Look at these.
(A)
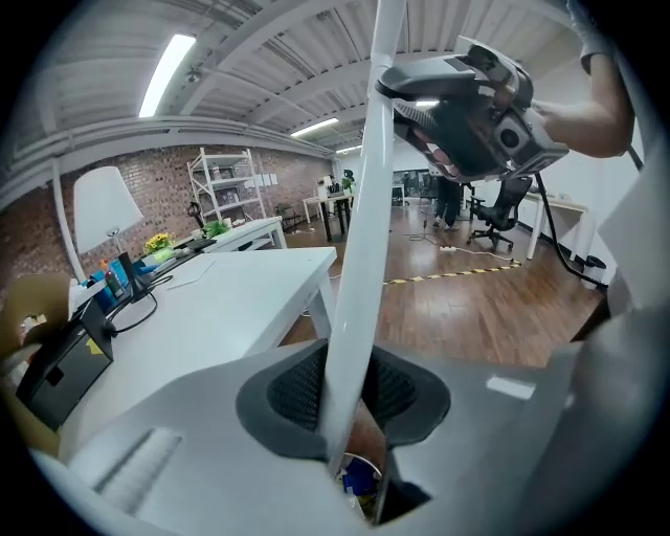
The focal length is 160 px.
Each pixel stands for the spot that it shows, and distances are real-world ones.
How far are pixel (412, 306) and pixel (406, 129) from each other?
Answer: 1.30 meters
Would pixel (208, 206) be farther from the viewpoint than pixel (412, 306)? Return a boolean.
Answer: true
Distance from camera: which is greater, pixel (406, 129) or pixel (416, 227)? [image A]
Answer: pixel (416, 227)
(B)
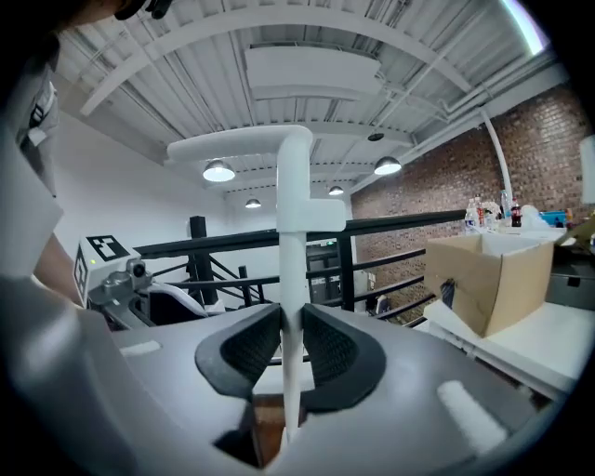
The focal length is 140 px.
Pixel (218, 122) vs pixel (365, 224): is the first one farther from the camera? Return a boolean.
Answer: true
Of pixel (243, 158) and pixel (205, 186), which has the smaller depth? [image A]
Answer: pixel (205, 186)
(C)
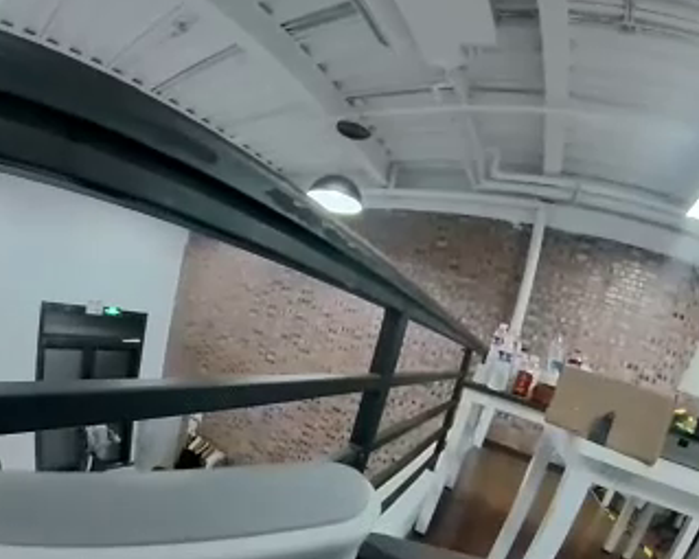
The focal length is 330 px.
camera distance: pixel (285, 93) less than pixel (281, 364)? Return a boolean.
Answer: true
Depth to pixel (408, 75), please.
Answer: 2.82 meters
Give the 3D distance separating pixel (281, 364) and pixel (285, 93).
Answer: 3.37 meters
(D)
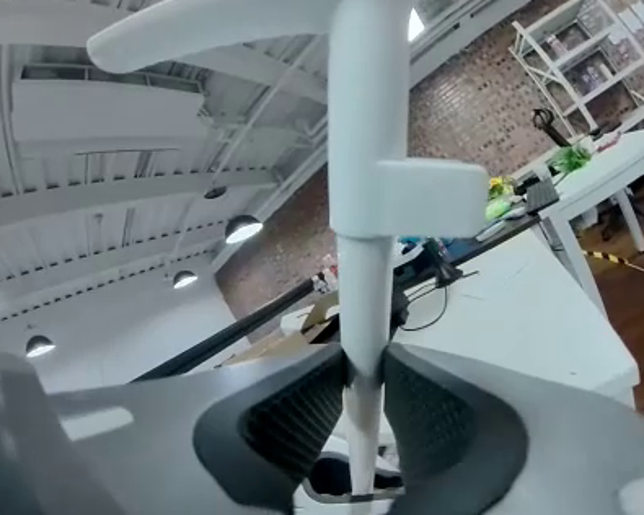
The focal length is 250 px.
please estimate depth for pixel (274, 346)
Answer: 0.59 meters
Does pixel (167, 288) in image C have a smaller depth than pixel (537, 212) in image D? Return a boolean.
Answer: false
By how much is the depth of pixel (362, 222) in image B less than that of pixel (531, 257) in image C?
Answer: 2.72 meters
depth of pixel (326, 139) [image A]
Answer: 4.88 meters
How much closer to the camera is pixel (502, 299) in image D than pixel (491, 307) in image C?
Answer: 3.15 meters
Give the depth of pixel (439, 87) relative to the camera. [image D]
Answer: 2.39 meters
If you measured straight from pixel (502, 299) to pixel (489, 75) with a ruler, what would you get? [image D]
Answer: 3.17 meters
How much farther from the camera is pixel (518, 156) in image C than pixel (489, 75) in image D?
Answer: 1.50 meters
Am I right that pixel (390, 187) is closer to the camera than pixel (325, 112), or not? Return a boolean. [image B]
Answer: false
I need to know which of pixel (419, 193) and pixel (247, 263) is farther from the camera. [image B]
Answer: pixel (247, 263)
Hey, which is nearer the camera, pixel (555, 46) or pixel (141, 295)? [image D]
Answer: pixel (555, 46)
